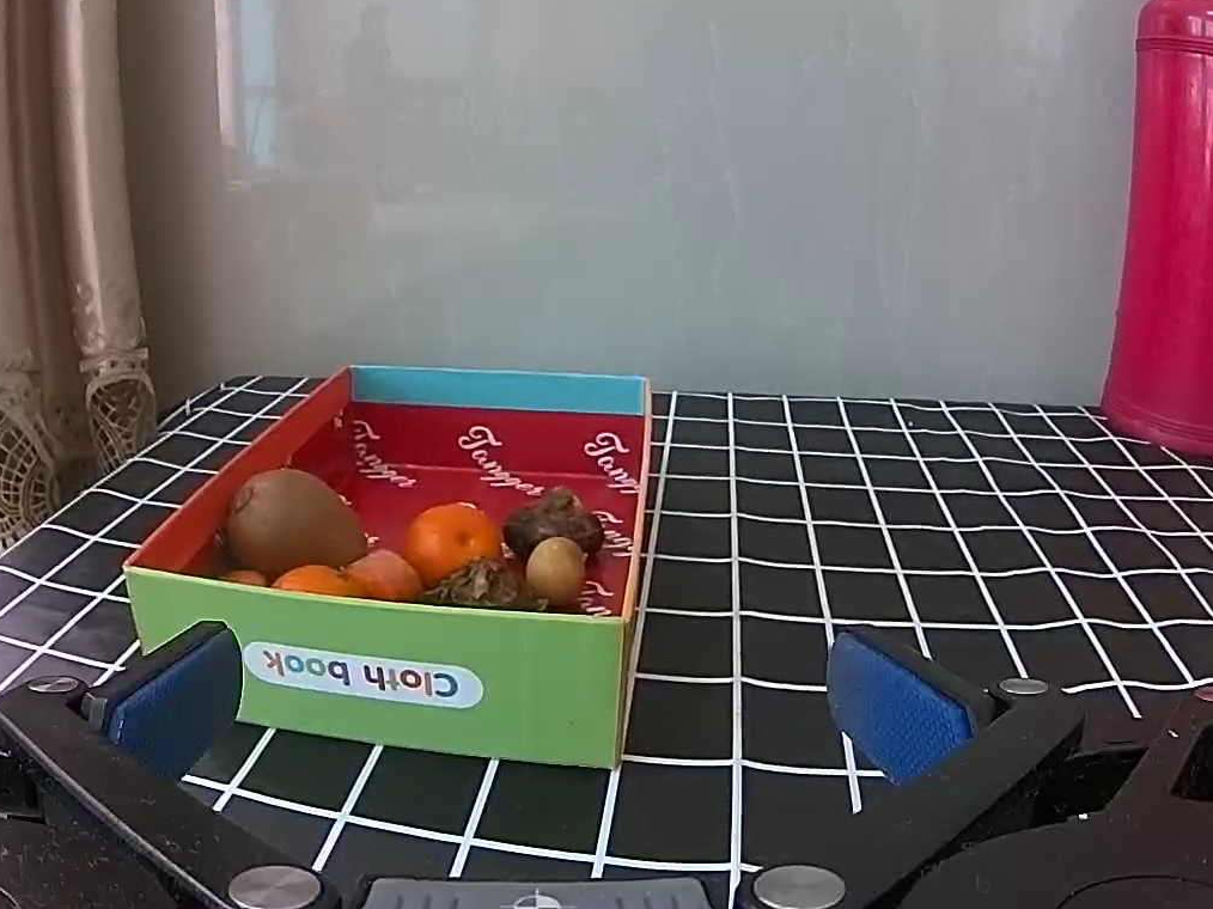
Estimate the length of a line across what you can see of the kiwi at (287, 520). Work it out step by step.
Physical size: about 5.1 cm
Opposite edges: (225, 531), (352, 510)
Size in the image = sqrt((352 - 225)^2 + (531 - 510)^2) = 129 px
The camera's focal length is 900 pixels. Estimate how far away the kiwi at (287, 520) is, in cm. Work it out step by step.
Depth = focal length * physical size / size in the image = 900 * 5.1 / 129 = 35.6 cm
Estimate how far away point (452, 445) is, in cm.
48.7
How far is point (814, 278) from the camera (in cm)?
61.9
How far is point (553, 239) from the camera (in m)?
0.643
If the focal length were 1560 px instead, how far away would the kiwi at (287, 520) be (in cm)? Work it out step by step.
Depth = focal length * physical size / size in the image = 1560 * 5.1 / 129 = 61.7 cm
